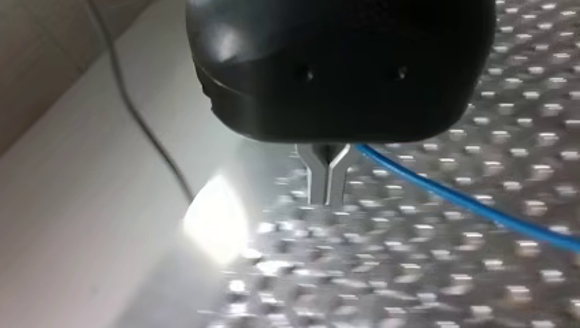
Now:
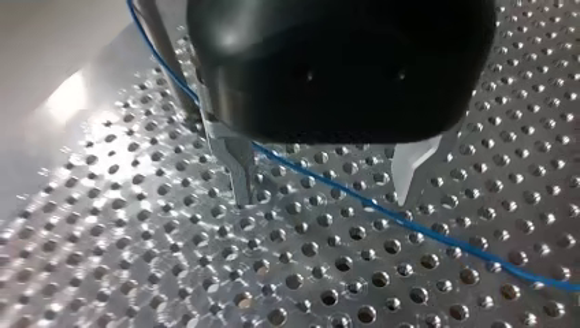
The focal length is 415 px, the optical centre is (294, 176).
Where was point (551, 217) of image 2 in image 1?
out of view
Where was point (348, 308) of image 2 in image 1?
out of view
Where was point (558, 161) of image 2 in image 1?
out of view
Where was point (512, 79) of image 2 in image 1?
out of view
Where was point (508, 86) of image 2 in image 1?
out of view
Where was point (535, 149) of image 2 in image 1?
out of view
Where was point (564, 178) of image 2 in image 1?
out of view
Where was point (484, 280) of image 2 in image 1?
out of view
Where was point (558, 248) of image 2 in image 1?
out of view
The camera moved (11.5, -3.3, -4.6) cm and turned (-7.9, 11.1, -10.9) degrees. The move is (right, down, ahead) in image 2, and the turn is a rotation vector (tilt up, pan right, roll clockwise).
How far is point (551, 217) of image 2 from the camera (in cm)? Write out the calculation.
In image 1: out of view, so can't triangulate
Depth ≈ 22.6 cm
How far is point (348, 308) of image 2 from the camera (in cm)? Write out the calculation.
In image 1: out of view, so can't triangulate
Depth ≈ 20.9 cm
